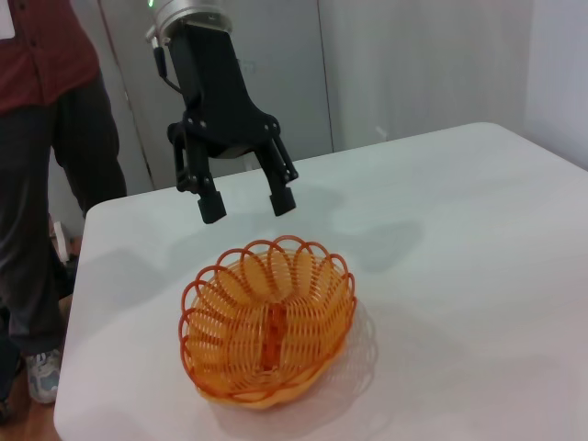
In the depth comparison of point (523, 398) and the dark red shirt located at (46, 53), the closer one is point (523, 398).
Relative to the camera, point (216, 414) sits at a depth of 41.9 centimeters.
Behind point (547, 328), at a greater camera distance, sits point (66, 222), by 169.0 centimeters.
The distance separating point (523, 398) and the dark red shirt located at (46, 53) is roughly 112.3 centimeters.
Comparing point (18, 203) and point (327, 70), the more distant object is point (327, 70).
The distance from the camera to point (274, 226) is 66.0 centimeters.
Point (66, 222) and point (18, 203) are 96.6 centimeters apart.
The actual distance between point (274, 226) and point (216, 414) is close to 28.1 centimeters.
